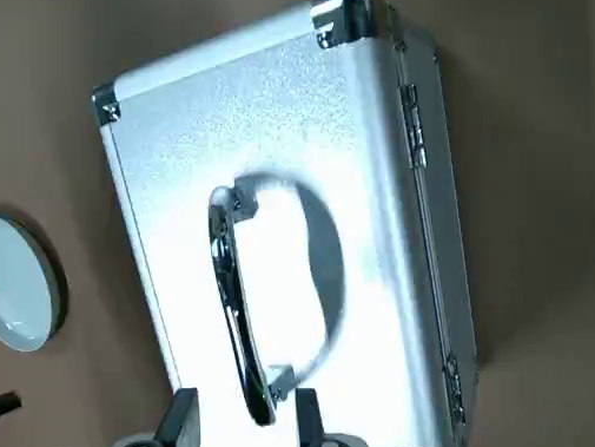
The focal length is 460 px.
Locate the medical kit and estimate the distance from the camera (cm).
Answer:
(285,270), 21.6 cm

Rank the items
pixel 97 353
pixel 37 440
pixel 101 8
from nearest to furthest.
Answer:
1. pixel 101 8
2. pixel 97 353
3. pixel 37 440

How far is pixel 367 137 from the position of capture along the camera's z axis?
18.7 centimetres

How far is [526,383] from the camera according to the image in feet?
1.091

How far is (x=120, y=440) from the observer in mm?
556

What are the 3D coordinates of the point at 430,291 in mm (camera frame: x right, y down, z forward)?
(61, 31, 210)

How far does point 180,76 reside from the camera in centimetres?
21.4

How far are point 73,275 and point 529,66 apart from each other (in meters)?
0.493

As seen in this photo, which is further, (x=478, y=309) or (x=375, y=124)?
(x=478, y=309)

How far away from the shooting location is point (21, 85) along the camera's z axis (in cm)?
48.9

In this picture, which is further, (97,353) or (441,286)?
(97,353)

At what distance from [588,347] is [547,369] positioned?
3.1 centimetres

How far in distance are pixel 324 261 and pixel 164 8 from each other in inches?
11.83

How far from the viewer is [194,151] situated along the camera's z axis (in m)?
0.220

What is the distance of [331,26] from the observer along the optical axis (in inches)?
7.09

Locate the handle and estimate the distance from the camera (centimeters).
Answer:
(244, 317), 18.4 centimeters

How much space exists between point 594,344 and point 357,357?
197 millimetres

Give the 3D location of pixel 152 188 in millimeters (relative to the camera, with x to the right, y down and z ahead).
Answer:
(-76, -18, 236)

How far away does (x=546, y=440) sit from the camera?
33.5cm
